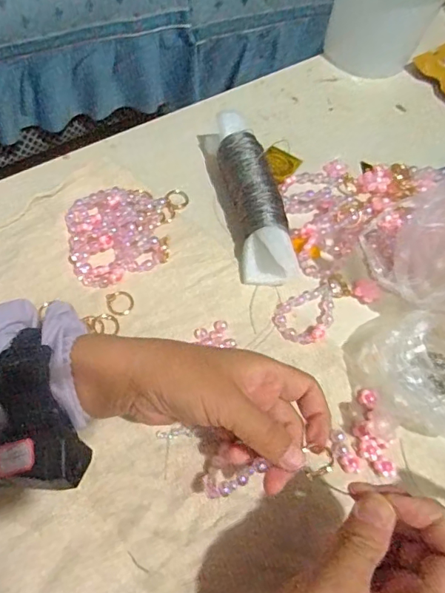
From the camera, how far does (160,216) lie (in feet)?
1.429

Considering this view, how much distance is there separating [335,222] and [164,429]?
0.831 ft

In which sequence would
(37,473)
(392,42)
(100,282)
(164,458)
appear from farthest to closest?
(392,42) → (100,282) → (164,458) → (37,473)

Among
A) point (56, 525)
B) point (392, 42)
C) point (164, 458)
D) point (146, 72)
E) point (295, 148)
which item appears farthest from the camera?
point (146, 72)

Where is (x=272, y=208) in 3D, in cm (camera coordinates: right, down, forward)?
(4.0, -7.6, 41.6)

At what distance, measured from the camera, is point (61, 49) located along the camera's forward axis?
869mm

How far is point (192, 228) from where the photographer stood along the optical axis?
44.2 cm

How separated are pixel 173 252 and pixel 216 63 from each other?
789mm

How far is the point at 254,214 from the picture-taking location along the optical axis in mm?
421

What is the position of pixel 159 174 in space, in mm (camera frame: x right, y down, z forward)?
(-67, -123, 472)

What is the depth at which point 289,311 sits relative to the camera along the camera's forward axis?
1.345 feet

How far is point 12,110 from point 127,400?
33.79 inches

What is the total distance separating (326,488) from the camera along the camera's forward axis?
33.8 centimetres

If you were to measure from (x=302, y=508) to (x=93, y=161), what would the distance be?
369 millimetres

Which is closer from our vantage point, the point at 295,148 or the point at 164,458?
the point at 164,458

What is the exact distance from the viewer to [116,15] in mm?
883

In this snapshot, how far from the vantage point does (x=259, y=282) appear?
0.412 m

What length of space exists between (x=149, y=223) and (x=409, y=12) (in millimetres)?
379

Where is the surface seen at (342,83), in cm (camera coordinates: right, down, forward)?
(13.7, -25.1, 58.5)

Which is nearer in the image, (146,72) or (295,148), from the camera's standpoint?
(295,148)

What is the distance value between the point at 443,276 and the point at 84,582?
349mm

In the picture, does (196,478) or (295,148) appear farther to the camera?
(295,148)

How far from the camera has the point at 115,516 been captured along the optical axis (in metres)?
0.304
